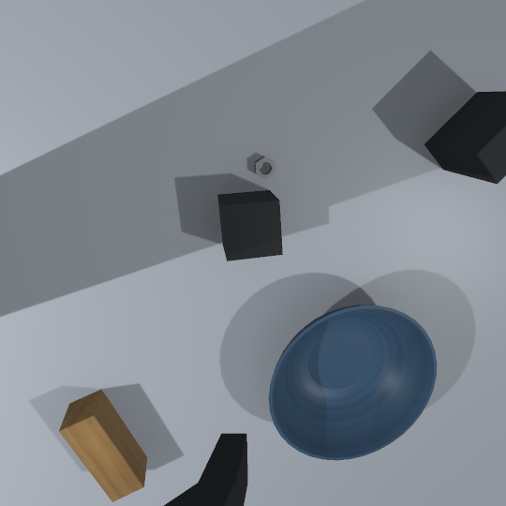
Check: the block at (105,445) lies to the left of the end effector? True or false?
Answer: True
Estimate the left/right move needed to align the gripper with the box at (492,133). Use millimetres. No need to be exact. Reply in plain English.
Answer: Something like 119 mm to the right.
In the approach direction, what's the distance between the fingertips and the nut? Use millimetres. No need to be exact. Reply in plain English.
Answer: Around 269 mm to go.
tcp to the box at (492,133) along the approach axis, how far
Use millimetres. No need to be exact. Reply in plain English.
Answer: 234 mm in the pointing direction.
